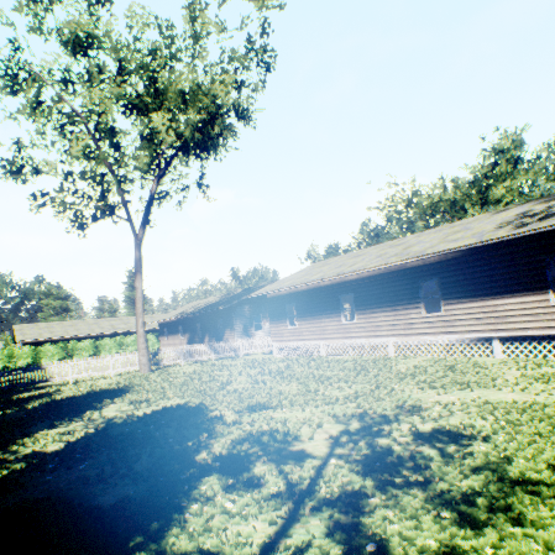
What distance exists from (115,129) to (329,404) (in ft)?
76.4

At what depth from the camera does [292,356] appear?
25787mm

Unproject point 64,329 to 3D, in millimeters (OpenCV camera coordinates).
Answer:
(-27957, 7078, 50493)

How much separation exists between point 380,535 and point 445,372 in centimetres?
1062

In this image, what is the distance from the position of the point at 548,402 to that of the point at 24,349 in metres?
50.0

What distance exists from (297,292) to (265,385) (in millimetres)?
11528

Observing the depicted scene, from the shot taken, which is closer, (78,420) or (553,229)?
(78,420)

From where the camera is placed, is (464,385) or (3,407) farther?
(3,407)

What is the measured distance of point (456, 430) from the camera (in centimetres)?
700

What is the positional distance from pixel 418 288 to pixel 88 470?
50.4 feet

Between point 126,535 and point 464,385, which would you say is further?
point 464,385

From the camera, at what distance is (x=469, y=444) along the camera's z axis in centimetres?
624

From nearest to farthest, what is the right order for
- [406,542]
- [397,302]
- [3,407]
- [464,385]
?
1. [406,542]
2. [464,385]
3. [3,407]
4. [397,302]

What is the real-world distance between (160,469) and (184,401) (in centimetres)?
676

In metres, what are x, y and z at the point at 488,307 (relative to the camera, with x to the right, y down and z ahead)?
(8.18, 1.27, 15.61)

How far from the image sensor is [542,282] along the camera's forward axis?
14.2 m

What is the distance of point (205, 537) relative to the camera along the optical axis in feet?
12.7

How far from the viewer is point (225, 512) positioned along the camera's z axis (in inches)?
175

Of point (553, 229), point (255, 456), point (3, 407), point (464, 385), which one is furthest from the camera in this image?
point (3, 407)

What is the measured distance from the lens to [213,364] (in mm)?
25842

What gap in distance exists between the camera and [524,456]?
5.39 m

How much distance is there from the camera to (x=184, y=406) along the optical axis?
1183 centimetres

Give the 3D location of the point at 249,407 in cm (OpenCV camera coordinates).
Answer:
(-79, 365, 1061)
